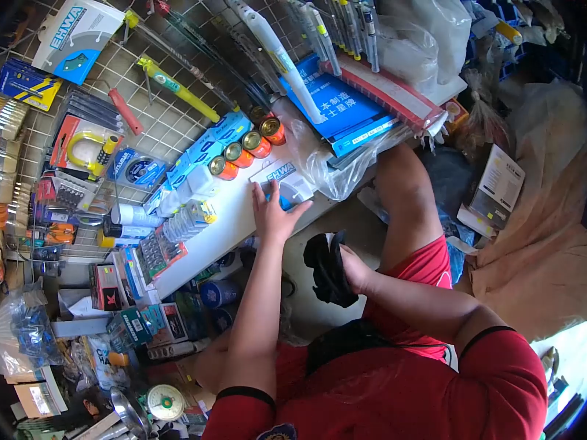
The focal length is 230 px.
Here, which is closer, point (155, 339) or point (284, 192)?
point (284, 192)

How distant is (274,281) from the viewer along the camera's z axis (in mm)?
456

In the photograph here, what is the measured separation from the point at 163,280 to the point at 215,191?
0.39m

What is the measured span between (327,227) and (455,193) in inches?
19.82

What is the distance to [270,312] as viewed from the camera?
41.6cm

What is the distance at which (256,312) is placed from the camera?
40.4 centimetres

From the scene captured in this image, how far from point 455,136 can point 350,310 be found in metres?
0.70

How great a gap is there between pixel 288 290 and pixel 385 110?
0.71 meters

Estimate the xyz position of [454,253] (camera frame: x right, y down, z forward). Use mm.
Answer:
(440, 89, 496)

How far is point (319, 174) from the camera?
0.50 metres

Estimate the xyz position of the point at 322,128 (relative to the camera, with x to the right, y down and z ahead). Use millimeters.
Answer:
(67, -207, 476)

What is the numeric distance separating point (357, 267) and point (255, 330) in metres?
0.23

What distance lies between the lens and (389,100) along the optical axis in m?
0.42

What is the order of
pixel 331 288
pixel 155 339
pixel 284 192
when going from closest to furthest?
pixel 331 288 → pixel 284 192 → pixel 155 339

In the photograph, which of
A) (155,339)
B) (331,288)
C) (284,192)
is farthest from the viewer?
(155,339)

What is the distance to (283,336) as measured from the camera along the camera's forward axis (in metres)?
0.81

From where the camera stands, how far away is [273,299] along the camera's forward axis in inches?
17.26

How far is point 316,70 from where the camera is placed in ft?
1.69

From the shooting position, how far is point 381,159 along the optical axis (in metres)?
0.60

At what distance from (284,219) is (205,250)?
1.076 ft

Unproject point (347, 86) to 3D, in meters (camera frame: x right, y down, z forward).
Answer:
(0.134, -0.331, 0.478)

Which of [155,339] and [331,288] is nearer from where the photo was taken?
[331,288]
